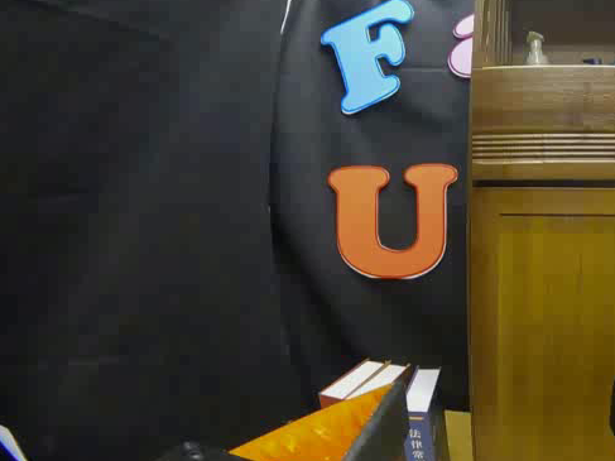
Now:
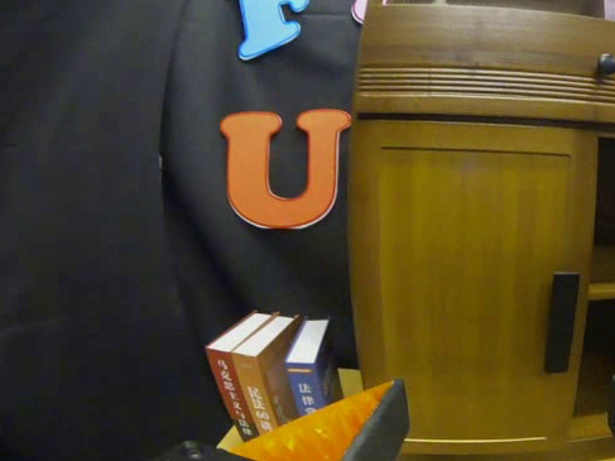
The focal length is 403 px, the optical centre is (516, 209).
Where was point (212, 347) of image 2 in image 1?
[325, 394]
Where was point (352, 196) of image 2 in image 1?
[470, 257]
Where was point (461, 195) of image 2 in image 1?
[578, 257]
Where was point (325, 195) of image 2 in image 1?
[434, 247]
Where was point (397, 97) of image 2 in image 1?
[513, 164]
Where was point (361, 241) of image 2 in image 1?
[479, 300]
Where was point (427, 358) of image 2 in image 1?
[539, 410]
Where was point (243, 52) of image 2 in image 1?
[345, 106]
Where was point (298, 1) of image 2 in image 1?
[394, 55]
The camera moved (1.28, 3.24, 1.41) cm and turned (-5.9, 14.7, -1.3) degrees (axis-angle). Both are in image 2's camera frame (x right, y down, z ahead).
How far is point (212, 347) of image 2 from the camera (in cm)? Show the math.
Same point in image 1: (325, 394)
Lens distortion: too large to triangulate
Estimated depth ≈ 37.8 cm
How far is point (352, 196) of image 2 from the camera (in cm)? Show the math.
Same point in image 1: (470, 257)
Lens distortion: too large to triangulate
Estimated depth ≈ 41.3 cm
